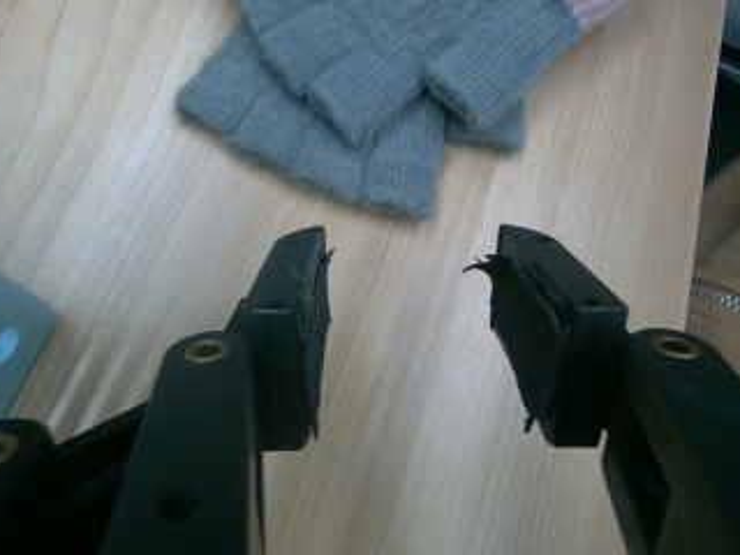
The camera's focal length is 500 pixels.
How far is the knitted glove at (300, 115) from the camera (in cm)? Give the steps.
Physical span ≈ 8.8 cm
Edge pixels: (196, 74), (437, 169)
Apparent span = √((437 − 196)² + (169 − 74)²) = 259 px
Depth = focal length × physical span / apparent span = 500 × 8.8 / 259 = 17.0 cm
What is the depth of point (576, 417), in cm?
8.0
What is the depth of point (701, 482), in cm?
5.2
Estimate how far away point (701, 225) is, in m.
0.24
